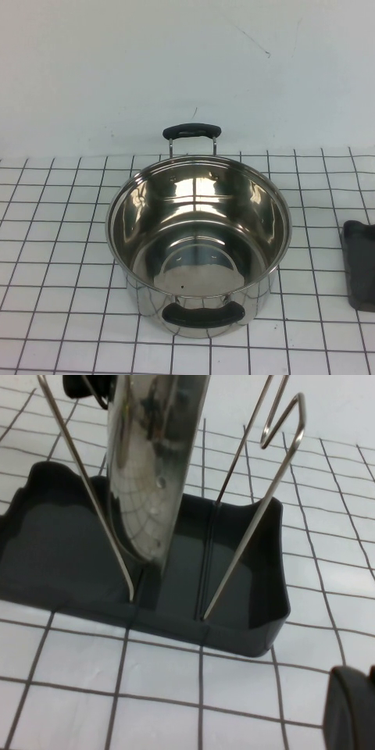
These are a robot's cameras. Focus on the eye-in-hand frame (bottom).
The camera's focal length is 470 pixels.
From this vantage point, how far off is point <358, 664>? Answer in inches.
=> 13.4
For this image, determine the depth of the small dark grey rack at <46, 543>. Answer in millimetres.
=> 357
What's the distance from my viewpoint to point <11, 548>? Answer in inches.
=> 13.6
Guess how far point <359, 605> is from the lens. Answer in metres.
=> 0.389
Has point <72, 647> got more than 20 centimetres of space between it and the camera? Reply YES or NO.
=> YES.
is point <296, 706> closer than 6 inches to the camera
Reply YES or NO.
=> NO.
